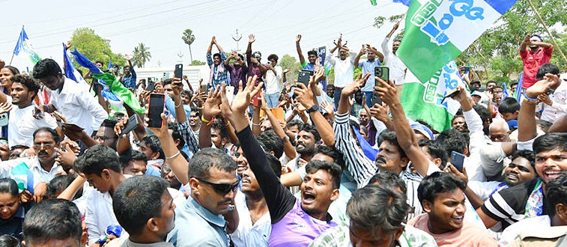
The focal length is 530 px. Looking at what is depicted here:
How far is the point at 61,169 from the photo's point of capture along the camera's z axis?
202 inches

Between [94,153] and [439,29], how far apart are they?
3.28 meters

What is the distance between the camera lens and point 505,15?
1985 cm

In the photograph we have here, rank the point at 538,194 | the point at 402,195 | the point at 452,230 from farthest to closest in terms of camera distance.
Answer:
the point at 538,194 → the point at 452,230 → the point at 402,195

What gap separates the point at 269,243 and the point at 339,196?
37.0 inches

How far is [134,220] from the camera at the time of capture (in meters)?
2.51

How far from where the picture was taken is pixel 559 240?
261cm

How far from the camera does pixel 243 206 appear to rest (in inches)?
144

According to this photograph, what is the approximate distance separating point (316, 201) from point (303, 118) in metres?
4.22

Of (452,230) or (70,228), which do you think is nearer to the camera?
(70,228)

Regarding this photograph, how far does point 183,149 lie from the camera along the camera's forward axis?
21.7 ft

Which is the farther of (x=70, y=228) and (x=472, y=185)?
(x=472, y=185)

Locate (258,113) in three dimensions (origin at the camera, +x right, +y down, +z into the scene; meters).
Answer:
(-0.35, -0.14, 7.14)

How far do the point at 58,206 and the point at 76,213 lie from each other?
96 mm

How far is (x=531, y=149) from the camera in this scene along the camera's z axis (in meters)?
5.09

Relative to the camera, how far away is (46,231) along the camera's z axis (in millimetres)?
2266

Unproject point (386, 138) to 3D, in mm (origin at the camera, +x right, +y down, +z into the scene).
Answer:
(854, 123, 4505)

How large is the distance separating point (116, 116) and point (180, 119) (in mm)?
2301

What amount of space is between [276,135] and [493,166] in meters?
2.16

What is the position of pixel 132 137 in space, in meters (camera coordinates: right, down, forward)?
(-2.24, 0.21, 7.62)

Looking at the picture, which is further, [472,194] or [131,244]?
[472,194]

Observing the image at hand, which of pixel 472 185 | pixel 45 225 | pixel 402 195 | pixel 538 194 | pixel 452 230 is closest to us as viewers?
pixel 45 225

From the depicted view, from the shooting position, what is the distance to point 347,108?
5078mm
